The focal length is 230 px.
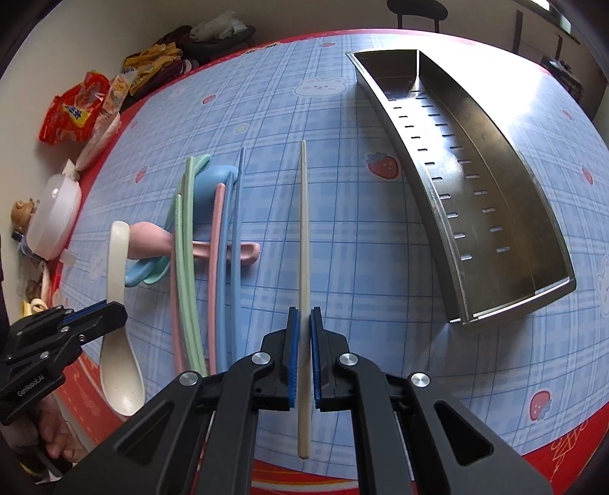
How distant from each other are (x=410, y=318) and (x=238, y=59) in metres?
0.54

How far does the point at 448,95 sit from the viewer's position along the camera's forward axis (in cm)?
16.3

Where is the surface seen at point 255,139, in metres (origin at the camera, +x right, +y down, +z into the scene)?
(-0.050, -0.119, 0.222)

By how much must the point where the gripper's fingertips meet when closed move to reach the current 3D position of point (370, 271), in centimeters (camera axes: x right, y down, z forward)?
(4.3, -2.5, 1.8)

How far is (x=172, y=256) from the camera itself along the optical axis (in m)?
0.16

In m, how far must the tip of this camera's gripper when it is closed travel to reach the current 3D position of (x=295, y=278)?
0.04

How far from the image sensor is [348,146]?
187mm

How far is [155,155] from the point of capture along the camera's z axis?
280mm

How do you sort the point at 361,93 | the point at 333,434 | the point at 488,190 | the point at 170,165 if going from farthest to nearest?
1. the point at 170,165
2. the point at 361,93
3. the point at 488,190
4. the point at 333,434

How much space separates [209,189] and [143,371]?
18.2 centimetres

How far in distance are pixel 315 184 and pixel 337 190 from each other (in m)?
0.02

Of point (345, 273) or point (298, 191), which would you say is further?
point (298, 191)

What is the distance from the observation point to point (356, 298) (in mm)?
143

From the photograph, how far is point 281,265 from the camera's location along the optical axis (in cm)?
16.5

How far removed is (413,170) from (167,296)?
0.22 meters

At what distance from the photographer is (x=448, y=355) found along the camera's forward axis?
11.5 cm

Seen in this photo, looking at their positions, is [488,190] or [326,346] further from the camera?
[488,190]

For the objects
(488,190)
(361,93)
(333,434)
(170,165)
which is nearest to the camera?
(333,434)

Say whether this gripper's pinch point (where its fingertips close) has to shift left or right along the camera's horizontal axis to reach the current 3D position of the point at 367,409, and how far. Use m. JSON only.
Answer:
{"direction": "right", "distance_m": 0.018}

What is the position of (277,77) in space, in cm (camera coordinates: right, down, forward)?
(-3.7, -25.4, 26.8)

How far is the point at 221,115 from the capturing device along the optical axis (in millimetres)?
264

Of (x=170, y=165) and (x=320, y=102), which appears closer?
(x=320, y=102)

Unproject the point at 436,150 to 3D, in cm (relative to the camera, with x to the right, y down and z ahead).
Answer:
(11.5, -8.8, 16.3)

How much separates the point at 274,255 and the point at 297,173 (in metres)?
0.07

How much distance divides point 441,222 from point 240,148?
0.20 m

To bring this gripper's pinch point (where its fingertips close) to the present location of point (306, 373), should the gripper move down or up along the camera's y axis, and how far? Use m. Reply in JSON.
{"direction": "down", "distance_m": 0.026}

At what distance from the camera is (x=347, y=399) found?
67 mm
